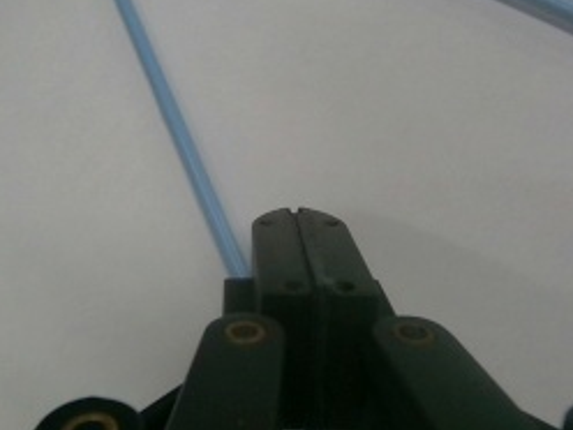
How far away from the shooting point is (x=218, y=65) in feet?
0.457

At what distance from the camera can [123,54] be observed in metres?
0.147

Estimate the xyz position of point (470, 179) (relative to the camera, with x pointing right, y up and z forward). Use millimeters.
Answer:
(41, 8, 115)

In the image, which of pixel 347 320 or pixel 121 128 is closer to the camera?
pixel 347 320

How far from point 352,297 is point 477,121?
67 millimetres

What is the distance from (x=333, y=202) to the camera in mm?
119

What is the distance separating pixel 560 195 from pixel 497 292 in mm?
25

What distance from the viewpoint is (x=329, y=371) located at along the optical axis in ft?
0.245

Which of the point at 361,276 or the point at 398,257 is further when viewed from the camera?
the point at 398,257

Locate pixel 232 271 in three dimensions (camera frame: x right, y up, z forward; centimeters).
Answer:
(-1.3, -1.3, 11.7)

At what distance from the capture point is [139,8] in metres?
0.153

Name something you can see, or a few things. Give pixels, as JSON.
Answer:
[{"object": "blue wire hanger", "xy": [165, 114]}]

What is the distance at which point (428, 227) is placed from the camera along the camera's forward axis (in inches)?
4.44

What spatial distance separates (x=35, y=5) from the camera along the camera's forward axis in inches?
6.39

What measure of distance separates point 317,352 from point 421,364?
0.053ft

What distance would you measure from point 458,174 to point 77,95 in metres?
0.108

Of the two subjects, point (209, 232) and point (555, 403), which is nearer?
point (555, 403)

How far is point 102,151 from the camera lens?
136 mm
